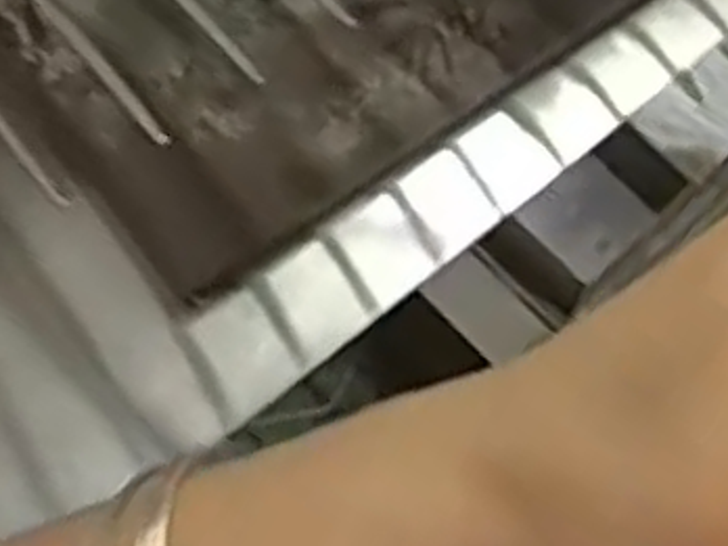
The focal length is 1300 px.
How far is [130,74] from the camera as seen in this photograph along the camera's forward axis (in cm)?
47.7

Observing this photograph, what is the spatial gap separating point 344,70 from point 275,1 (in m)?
0.04

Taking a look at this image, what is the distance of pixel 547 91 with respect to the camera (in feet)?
2.03

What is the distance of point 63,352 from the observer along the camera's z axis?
459mm

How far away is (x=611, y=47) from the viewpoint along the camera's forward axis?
25.14 inches

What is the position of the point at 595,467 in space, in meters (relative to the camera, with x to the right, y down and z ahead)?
(0.042, 0.035, 0.240)

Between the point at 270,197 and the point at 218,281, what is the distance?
0.112ft

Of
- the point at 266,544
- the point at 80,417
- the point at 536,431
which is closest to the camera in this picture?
the point at 536,431

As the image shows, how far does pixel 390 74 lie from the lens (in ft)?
1.56

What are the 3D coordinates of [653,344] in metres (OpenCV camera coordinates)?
(0.053, 0.013, 0.236)

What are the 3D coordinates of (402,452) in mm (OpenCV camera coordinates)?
(8, 35, 262)

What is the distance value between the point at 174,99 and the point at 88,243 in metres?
0.06

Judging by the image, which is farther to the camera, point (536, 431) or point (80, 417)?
point (80, 417)

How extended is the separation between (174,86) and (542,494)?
27.4cm

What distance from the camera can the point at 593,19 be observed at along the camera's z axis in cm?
48.5

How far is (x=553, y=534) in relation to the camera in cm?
24.7

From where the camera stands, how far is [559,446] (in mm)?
244

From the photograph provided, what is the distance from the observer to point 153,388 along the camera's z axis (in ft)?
1.49

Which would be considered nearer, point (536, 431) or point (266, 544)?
point (536, 431)

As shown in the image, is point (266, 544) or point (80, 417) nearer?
point (266, 544)

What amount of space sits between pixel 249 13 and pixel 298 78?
36 millimetres

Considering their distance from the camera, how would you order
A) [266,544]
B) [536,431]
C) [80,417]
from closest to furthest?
[536,431], [266,544], [80,417]

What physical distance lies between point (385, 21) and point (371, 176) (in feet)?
0.21
